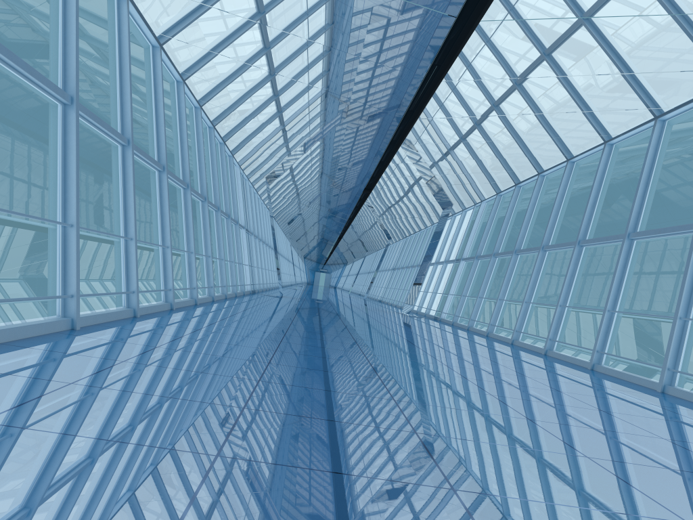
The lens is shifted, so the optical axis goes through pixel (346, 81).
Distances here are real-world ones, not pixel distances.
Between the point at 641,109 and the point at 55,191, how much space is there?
27.3 m

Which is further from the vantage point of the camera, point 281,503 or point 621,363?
point 621,363

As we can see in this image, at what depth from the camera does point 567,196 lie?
3379 centimetres

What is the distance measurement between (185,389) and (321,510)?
188 centimetres

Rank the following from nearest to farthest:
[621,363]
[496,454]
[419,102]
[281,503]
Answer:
[281,503]
[496,454]
[419,102]
[621,363]

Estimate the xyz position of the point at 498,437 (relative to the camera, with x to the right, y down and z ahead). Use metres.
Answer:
(0.93, 2.18, 3.50)

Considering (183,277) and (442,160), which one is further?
(183,277)

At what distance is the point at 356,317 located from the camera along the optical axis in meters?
14.7

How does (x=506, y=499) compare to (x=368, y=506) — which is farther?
(x=506, y=499)

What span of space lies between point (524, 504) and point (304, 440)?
1.06 m

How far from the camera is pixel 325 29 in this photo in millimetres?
7515

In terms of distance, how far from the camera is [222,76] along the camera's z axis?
1126cm

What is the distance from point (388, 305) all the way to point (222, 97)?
2448cm

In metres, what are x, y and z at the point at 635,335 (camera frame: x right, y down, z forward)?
(15.17, 13.32, 30.04)

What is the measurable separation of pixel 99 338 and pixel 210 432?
117 inches

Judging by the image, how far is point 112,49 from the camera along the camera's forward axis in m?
34.3

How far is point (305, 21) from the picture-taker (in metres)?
7.50

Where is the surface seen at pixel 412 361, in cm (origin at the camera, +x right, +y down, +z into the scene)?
(79, 336, 688)

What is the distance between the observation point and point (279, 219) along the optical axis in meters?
39.4

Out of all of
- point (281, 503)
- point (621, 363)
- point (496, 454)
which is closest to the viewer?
point (281, 503)

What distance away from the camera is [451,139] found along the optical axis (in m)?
11.5

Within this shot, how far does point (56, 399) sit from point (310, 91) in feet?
24.6

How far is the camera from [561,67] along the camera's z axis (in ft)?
25.2
